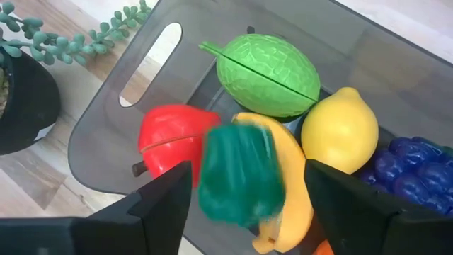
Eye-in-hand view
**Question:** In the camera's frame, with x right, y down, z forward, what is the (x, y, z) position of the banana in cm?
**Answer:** (3.5, 6.2, 13.9)

